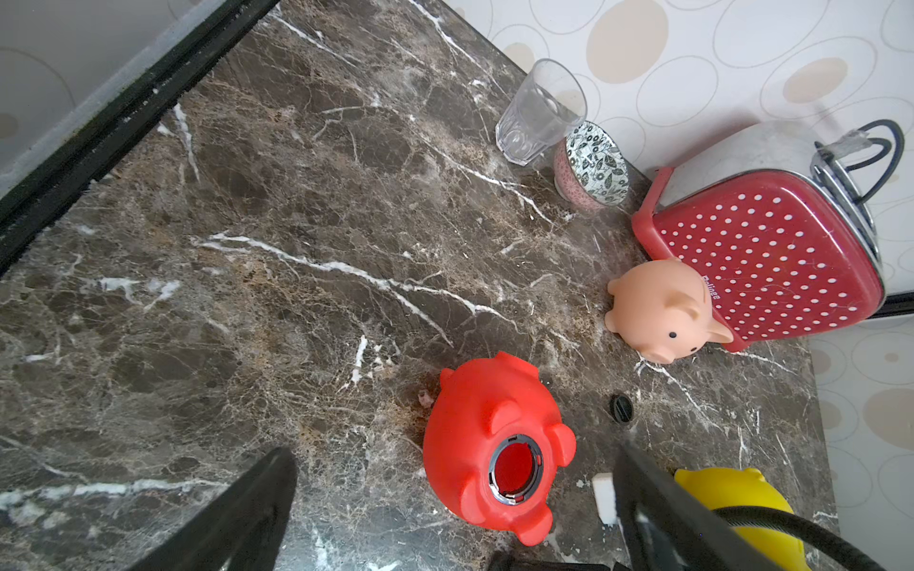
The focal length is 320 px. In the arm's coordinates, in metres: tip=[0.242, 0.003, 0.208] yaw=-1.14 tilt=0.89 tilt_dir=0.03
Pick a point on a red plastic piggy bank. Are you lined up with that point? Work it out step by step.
Red plastic piggy bank: at (500, 441)
Going straight down, the gripper lands at: (347, 426)
Offset right in the picture ~ 0.086 m
Offset up in the picture ~ -0.007 m
Picture right, in the arm's axes = (cos(yaw), sin(yaw)) = (cos(-1.14), sin(-1.14)) = (0.418, -0.909)
Picture up, in the arm's axes = (-sin(yaw), cos(yaw)) = (0.909, 0.418)
Move = offset right * picture right + offset up * picture up = 0.086 * (0.418, -0.909) + (-0.007) * (0.909, 0.418) = (0.030, -0.081) m
New position = tip + move = (0.242, 0.003) + (0.030, -0.081) = (0.272, -0.078) m
Distance to move = sqrt(0.030**2 + (-0.081)**2) = 0.086 m
Lined up (within 0.02 m)? 0.086 >= 0.02, so no
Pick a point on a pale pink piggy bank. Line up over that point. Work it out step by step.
Pale pink piggy bank: at (661, 318)
Going straight down, the gripper lands at: (347, 426)
Offset right in the picture ~ 0.322 m
Offset up in the picture ~ 0.101 m
Picture right, in the arm's axes = (cos(yaw), sin(yaw)) = (cos(-1.14), sin(-1.14)) = (0.418, -0.909)
Picture up, in the arm's axes = (-sin(yaw), cos(yaw)) = (0.909, 0.418)
Move = offset right * picture right + offset up * picture up = 0.322 * (0.418, -0.909) + 0.101 * (0.909, 0.418) = (0.226, -0.250) m
New position = tip + move = (0.242, 0.003) + (0.226, -0.250) = (0.468, -0.247) m
Distance to move = sqrt(0.226**2 + (-0.250)**2) = 0.337 m
Lined up before moving (within 0.02 m)? 0.337 >= 0.02, so no
